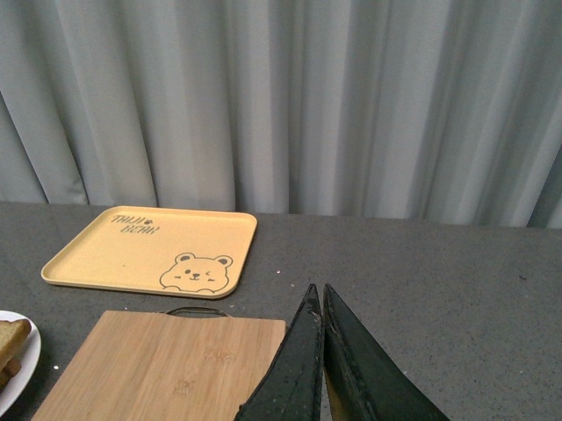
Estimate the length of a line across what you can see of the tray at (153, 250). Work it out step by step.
Physical size ≈ 30.8 cm
Edge pixels: (71, 241), (245, 257)
Size in the image = √((245 − 71)² + (257 − 241)²) = 175 px
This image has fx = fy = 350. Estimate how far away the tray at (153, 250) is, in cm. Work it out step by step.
Distance = focal length × physical size ÷ size in the image = 350 × 30.8 ÷ 175 = 61.6 cm
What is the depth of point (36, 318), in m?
0.467
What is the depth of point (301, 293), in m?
0.508
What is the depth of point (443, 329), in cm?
44.9
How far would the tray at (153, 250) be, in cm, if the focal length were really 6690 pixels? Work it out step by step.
Distance = focal length × physical size ÷ size in the image = 6690 × 30.8 ÷ 175 = 1177.4 cm
